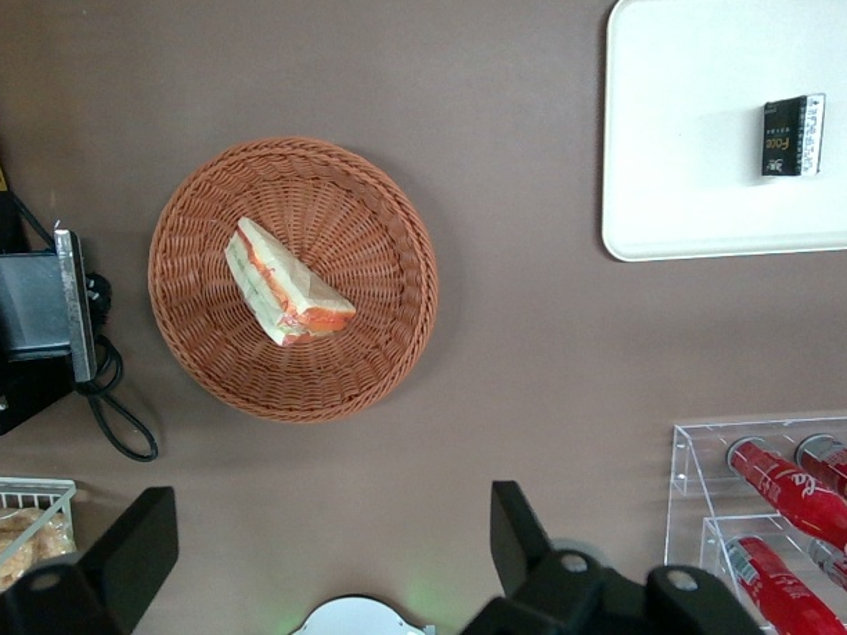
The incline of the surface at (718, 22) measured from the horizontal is 0°.
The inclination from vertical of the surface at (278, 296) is 43°.
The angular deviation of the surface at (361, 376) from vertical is 36°.
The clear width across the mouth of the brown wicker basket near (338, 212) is 27.4 centimetres.
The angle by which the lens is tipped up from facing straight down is 16°.
